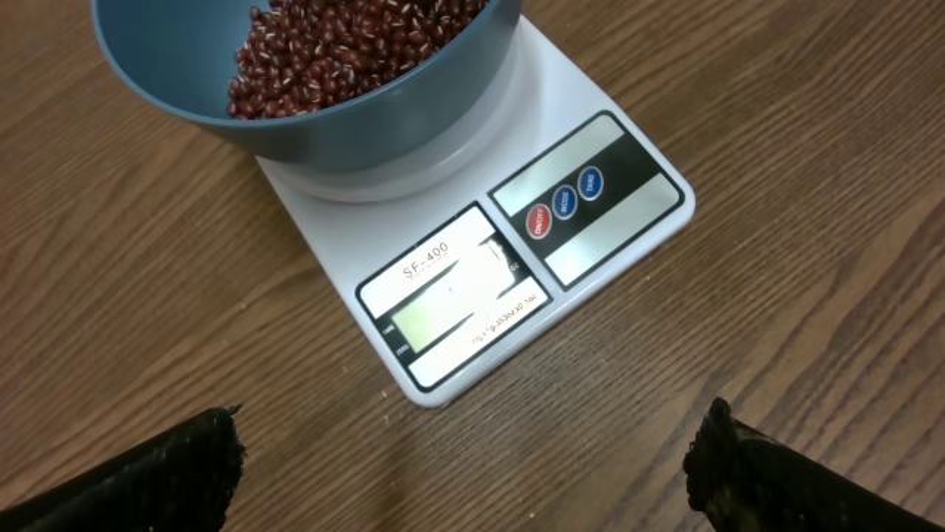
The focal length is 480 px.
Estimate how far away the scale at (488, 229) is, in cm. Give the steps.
Real size ≈ 15.2 cm
Edges: (338, 292), (615, 103)
Apparent size = √((615 − 338)² + (292 − 103)²) = 335 px
Depth = focal length × real size / apparent size = 480 × 15.2 / 335 = 21.8 cm
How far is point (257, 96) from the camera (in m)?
0.208
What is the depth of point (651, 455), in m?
0.191
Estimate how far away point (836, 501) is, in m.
0.063
